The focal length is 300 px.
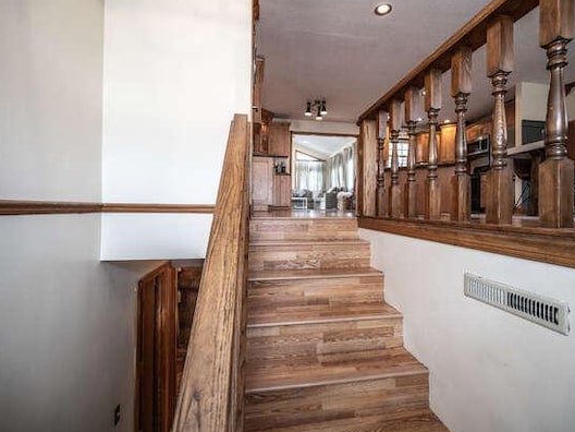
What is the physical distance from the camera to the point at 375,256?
2.04 meters

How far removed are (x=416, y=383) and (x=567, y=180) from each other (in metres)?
1.07

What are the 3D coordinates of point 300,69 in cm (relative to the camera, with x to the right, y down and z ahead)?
(20, -214, 436)

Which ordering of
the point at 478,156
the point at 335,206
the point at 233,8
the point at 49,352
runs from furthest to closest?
the point at 335,206 > the point at 478,156 > the point at 233,8 > the point at 49,352

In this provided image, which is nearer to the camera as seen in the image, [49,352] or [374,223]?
[49,352]

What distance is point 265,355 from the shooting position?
1.51m

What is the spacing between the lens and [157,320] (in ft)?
11.8

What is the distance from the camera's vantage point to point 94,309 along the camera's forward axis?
6.20 ft

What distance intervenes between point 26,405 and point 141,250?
0.98 meters

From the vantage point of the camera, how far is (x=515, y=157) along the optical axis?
2.69m

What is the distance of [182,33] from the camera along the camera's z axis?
2053 millimetres

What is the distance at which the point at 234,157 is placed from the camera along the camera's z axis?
112cm

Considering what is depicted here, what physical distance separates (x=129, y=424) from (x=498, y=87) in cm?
350

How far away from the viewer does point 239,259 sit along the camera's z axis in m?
0.79

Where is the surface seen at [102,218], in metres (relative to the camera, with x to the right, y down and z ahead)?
(-1.20, 0.02, 2.04)

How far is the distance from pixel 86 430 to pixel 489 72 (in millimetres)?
2720

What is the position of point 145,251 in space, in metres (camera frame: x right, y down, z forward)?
(-0.96, 0.24, 2.12)

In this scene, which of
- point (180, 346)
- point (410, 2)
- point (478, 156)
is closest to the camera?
point (410, 2)

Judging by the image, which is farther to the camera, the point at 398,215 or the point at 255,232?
the point at 255,232

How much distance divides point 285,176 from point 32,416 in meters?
6.08

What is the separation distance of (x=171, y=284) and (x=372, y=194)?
2884 millimetres

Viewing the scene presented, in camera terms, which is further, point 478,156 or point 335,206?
point 335,206

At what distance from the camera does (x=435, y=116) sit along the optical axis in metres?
1.48
